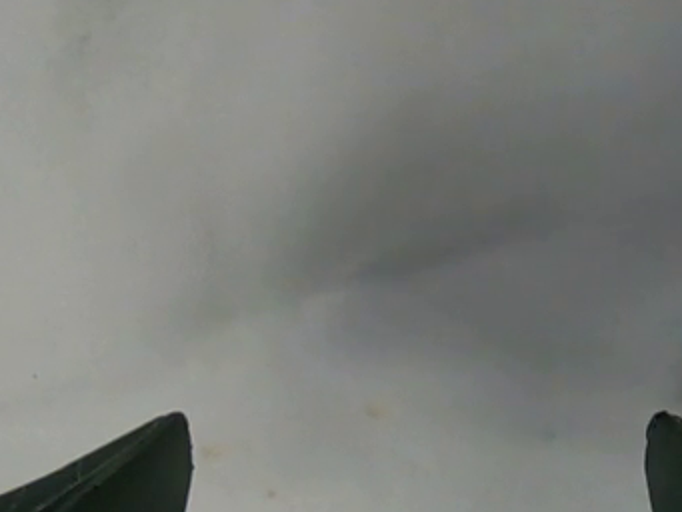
> How far does point x=241, y=313 lie from the point of view of this shot?
A. 17.9 cm
B. 12.4 cm
C. 6.0 cm
D. 8.6 cm
A
> How far does point x=655, y=409 lie from the point of view of this shot?
A. 15.4 cm
B. 21.8 cm
A
> How far does point x=435, y=59 lie from the point of view of this shot?
A. 8.3 cm
B. 13.7 cm
C. 5.1 cm
B
> How far does point x=463, y=99 lie from the point of view of this shot?
A. 6.6 cm
B. 28.8 cm
C. 3.2 cm
D. 13.8 cm
D
